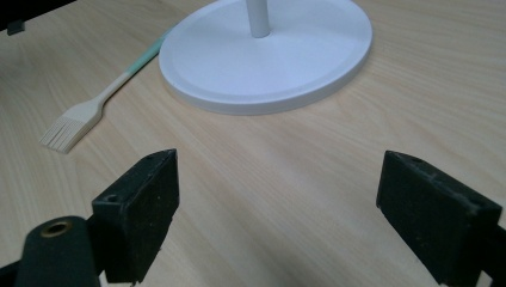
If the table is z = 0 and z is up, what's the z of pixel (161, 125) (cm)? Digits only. 0.0
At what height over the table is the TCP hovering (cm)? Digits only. 5.3
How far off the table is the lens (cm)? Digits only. 14.5
